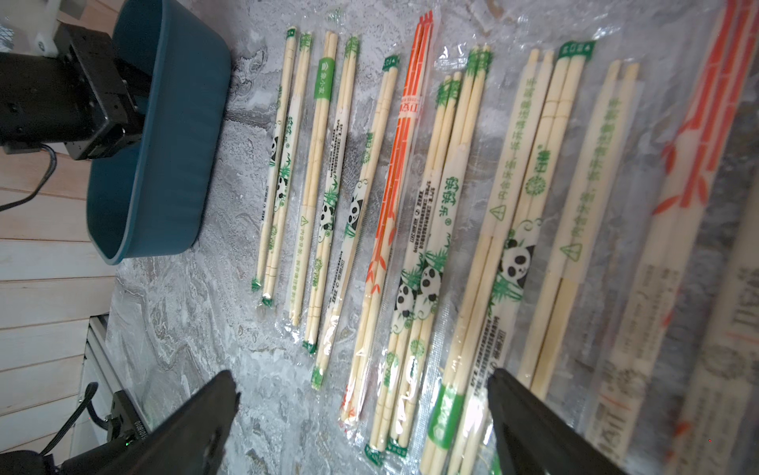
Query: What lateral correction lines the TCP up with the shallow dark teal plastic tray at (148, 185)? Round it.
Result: Roughly 7 in left.
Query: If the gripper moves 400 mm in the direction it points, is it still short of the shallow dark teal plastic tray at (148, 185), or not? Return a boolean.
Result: false
